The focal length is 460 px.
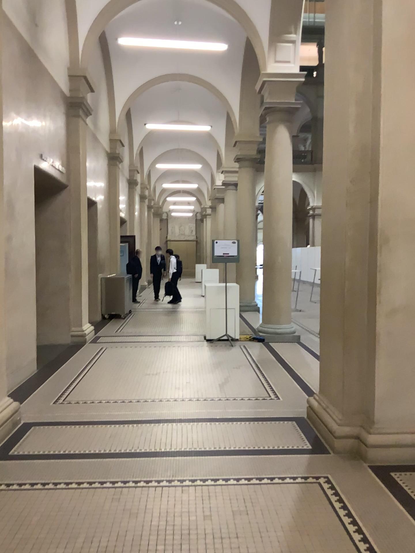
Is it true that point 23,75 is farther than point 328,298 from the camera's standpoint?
Yes

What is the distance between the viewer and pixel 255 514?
2.75 meters

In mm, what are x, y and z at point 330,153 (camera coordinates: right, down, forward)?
(996, -940, 3686)

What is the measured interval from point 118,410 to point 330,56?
3687 millimetres

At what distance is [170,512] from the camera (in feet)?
9.10

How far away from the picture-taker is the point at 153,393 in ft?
16.2

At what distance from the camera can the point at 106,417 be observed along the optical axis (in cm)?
431

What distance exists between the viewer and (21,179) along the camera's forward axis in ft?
14.1

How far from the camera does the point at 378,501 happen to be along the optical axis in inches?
114

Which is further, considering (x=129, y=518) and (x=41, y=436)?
(x=41, y=436)

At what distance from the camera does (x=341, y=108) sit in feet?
11.9

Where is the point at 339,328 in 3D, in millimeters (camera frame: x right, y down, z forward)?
(1078, 471, 3730)

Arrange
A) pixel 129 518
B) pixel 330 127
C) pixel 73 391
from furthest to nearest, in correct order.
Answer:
pixel 73 391 > pixel 330 127 > pixel 129 518

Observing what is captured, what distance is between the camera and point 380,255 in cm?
349

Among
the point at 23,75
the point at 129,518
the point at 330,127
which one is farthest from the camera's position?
the point at 23,75

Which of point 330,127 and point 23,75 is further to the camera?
point 23,75

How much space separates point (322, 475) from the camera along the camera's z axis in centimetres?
321

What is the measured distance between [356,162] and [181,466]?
2.68 meters

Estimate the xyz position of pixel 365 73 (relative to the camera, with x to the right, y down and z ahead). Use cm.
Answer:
(122, -152, 353)

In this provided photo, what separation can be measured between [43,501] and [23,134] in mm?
3186

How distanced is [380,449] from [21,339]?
3.36m

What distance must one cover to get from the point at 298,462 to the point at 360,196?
2075 mm

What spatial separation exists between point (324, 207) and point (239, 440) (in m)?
2.06
